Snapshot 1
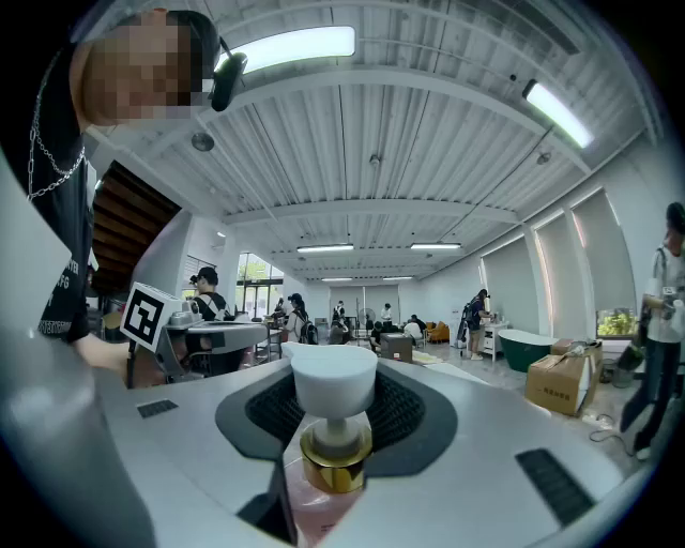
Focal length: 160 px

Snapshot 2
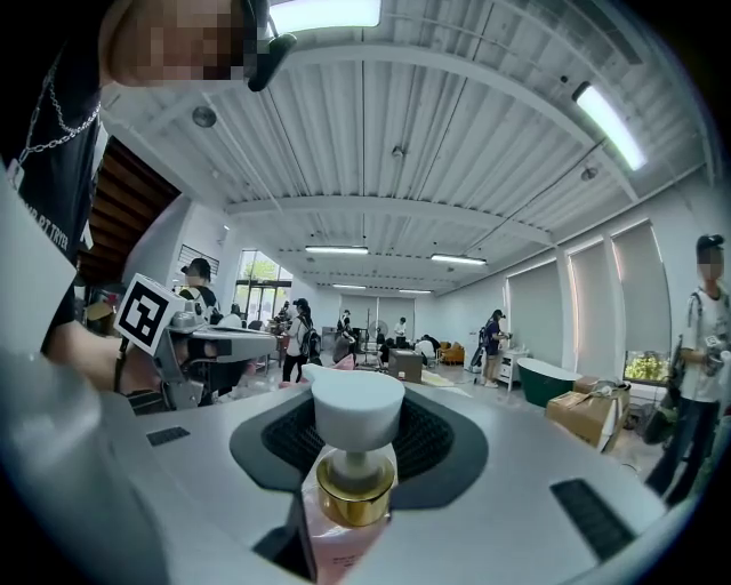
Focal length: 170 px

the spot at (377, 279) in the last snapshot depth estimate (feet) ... 17.9
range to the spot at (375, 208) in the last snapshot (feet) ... 6.9
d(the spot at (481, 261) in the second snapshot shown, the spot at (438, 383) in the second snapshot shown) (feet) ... 8.4
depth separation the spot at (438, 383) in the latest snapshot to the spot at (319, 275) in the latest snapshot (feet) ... 8.3
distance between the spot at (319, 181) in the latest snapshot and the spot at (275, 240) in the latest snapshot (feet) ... 6.8
